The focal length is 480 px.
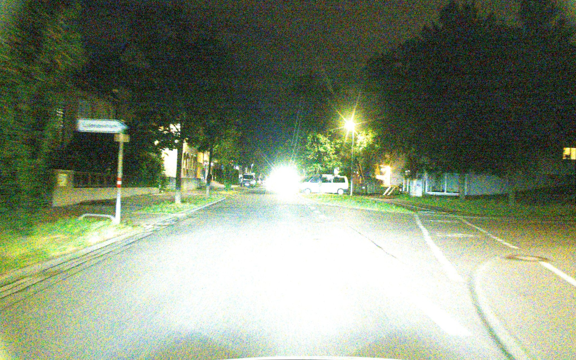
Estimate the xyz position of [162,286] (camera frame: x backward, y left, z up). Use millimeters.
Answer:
(-6781, 1823, -1455)

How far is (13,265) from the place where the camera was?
7396 millimetres

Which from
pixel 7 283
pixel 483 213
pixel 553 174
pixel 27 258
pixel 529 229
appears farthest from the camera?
pixel 553 174

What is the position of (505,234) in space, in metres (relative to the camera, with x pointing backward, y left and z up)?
(-14.18, -6.25, -1.59)

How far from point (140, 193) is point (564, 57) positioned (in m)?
24.9

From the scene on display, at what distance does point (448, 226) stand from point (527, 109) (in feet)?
43.5

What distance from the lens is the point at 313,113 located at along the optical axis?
4398cm

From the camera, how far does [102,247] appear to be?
10.4 m

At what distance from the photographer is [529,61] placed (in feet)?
78.1

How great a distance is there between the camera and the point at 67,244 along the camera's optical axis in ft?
30.3

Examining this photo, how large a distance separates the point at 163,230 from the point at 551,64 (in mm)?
21421

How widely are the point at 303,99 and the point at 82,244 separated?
36574 millimetres

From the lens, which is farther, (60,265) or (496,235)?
(496,235)

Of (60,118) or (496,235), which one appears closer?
(60,118)

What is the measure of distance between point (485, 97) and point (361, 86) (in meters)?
20.2

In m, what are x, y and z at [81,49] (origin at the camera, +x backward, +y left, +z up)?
(-8.90, 3.88, 2.24)

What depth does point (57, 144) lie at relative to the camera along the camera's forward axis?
9.30m

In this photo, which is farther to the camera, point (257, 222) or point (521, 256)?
point (257, 222)

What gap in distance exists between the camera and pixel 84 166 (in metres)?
22.7

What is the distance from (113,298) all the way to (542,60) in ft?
74.1

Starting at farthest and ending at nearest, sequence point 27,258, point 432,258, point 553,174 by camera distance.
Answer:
point 553,174, point 432,258, point 27,258

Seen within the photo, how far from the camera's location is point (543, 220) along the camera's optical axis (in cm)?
1928

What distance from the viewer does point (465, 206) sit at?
88.7ft
